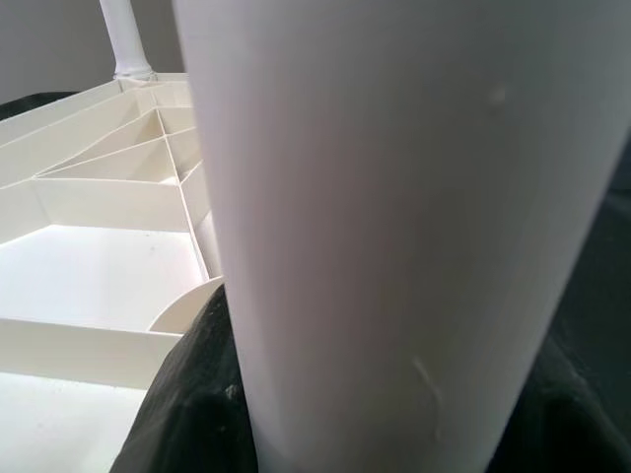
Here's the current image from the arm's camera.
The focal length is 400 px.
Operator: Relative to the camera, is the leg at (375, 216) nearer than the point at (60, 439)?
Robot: Yes.
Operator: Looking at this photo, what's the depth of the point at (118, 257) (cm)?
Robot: The camera is 21.7 cm from the point at (118, 257).
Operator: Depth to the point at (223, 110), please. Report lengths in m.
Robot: 0.046 m.
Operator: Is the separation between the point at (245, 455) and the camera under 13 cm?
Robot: Yes.
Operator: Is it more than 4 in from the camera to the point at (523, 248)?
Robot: No.
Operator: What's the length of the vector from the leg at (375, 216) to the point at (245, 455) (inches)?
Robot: Roughly 1.7 in.
